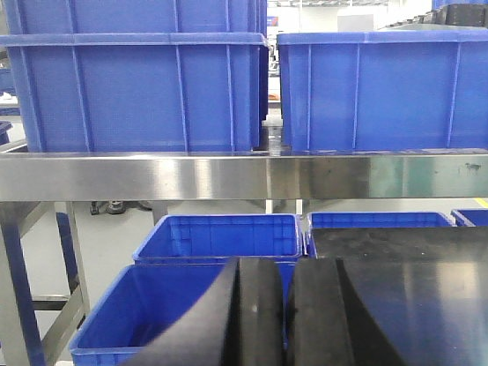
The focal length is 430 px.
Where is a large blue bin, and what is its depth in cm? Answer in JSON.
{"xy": [146, 297], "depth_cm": 102.2}
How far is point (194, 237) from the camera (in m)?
1.285
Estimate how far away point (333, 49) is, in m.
0.589
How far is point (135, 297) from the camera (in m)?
0.999
